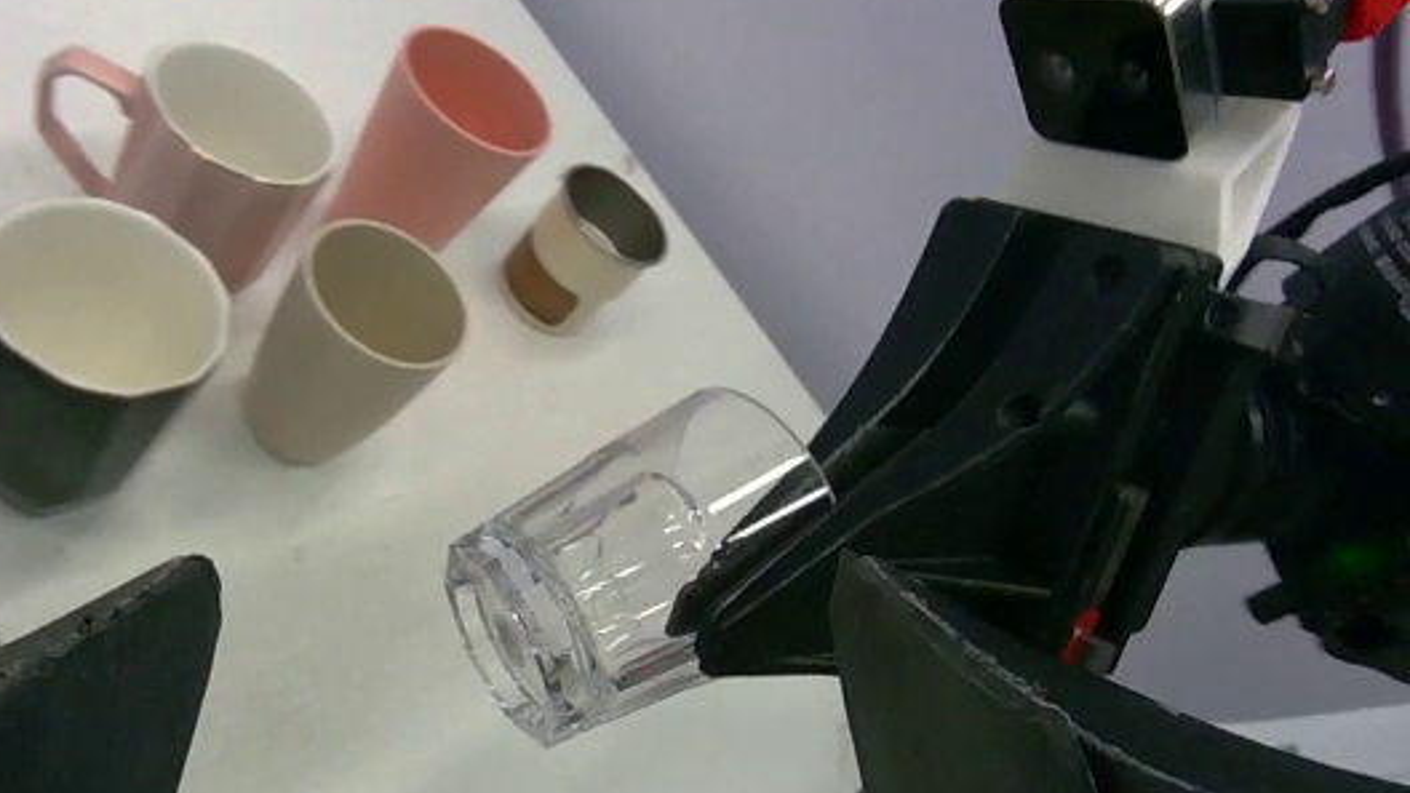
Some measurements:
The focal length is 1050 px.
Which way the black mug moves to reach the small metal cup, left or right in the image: right.
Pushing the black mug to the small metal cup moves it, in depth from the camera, farther
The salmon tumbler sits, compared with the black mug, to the right in the photo.
